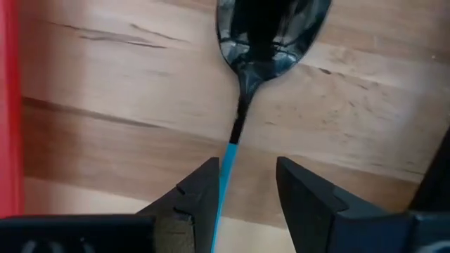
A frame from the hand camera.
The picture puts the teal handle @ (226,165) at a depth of 12.1 centimeters.
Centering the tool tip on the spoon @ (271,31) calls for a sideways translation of 0.8 centimeters to the right.
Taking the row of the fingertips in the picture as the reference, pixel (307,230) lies below it.
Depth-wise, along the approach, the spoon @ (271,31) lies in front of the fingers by 1.1 centimeters.
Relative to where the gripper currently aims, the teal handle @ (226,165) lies 1.2 centimeters to the left and 0.6 centimeters down.
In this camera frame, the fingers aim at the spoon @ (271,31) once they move up.
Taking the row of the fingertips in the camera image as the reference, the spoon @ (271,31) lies above it.
